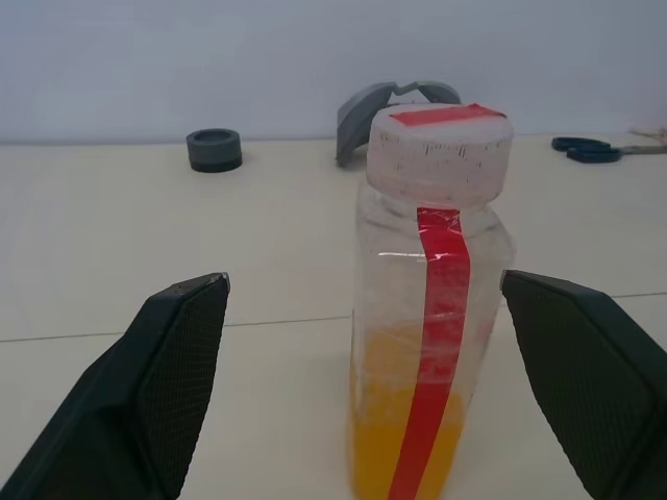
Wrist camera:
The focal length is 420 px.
Query: Where along the depth axis is the cap near 439,155, counting from the camera?
Result: about 0.097 m
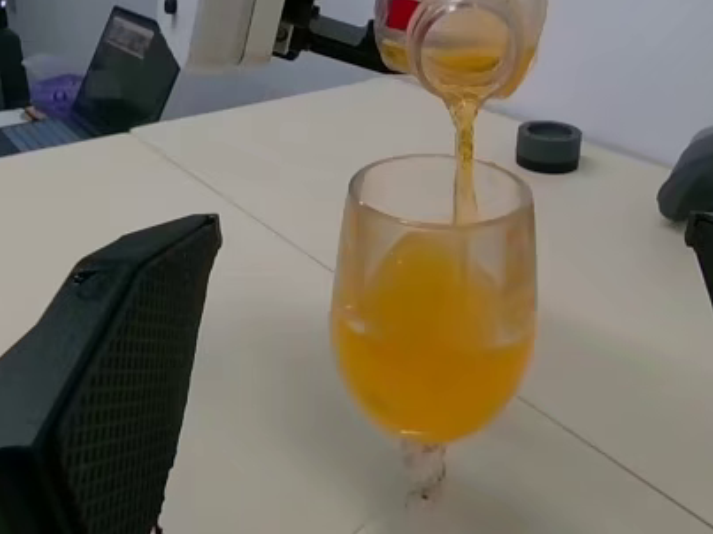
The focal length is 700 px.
Query: Where along the depth axis is the drink near 434,342, counting from the camera?
Result: about 0.221 m
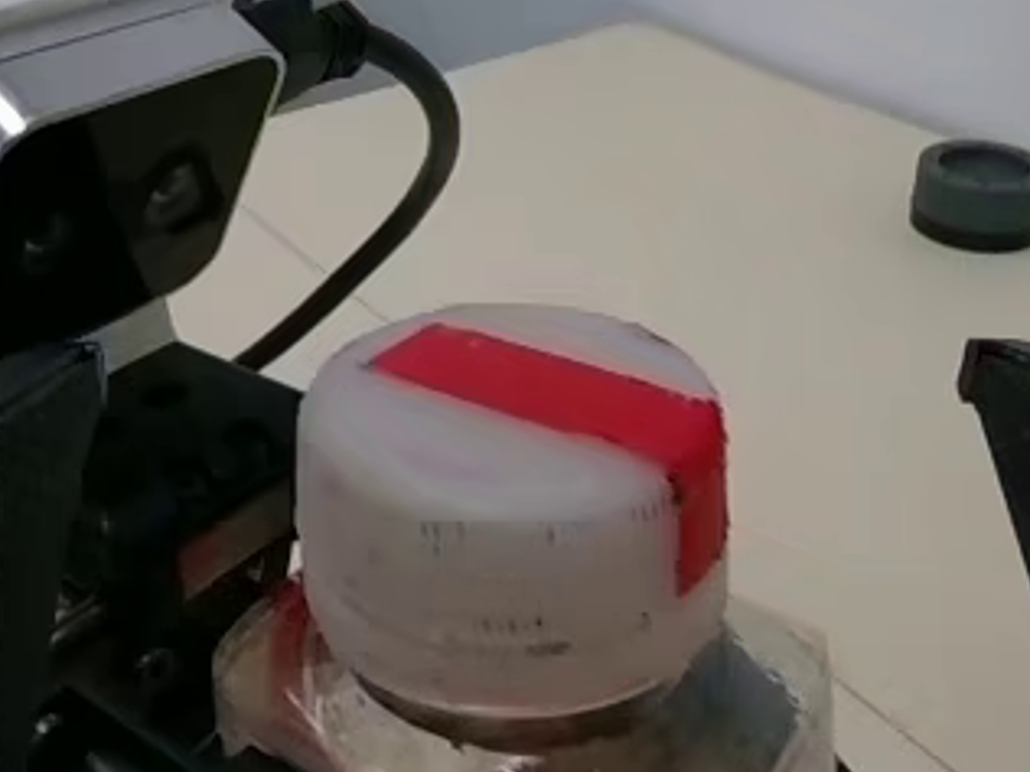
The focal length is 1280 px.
Query: Where along the depth axis is the white cap, counting from the camera?
Result: about 0.097 m
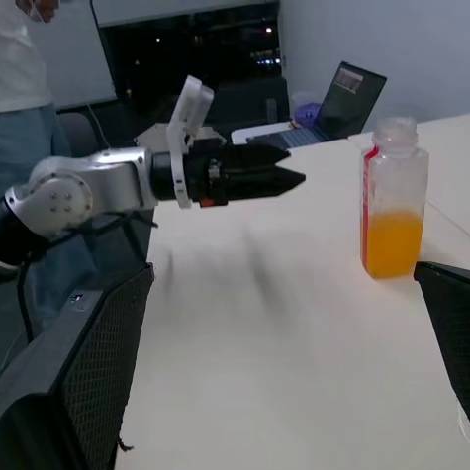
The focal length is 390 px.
Query: Where along the depth axis is the bottle near 394,168, counting from the camera?
Result: about 0.346 m
